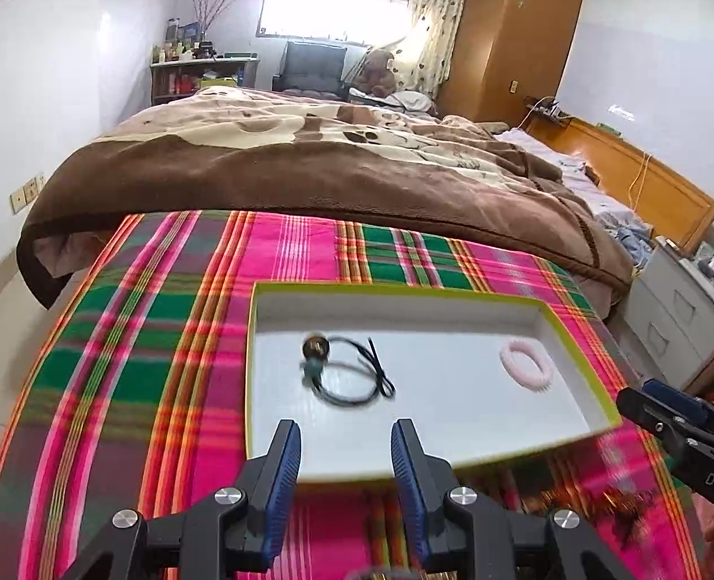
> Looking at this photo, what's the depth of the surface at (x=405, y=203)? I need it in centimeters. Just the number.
73.1
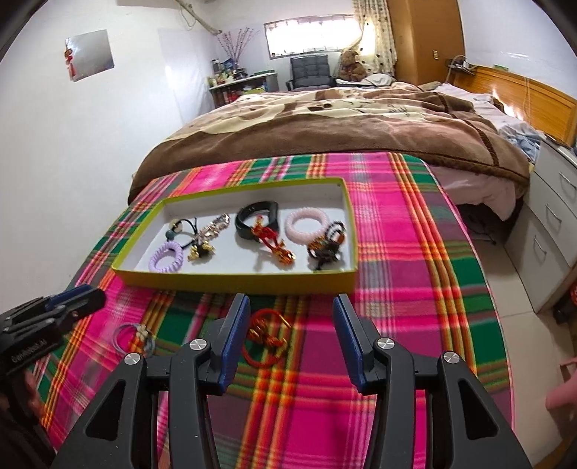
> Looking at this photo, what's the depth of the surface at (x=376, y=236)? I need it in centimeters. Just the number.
23.5
